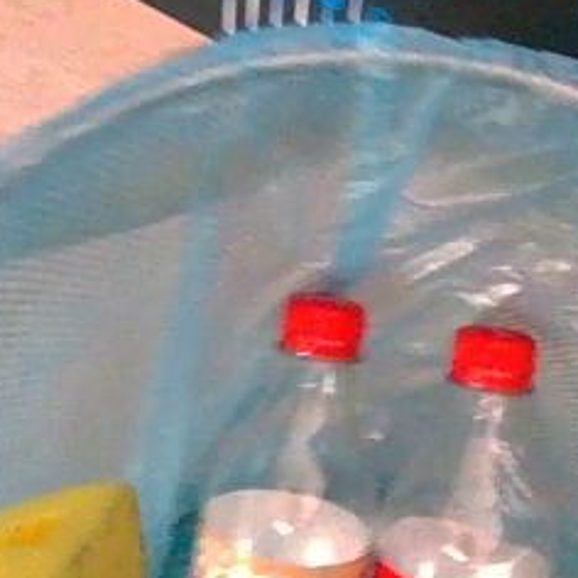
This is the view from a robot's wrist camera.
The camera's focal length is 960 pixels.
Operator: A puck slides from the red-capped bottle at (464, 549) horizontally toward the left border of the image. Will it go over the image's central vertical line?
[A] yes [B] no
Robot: [A] yes
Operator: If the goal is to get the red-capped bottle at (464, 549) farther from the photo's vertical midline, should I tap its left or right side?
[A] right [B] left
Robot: [B] left
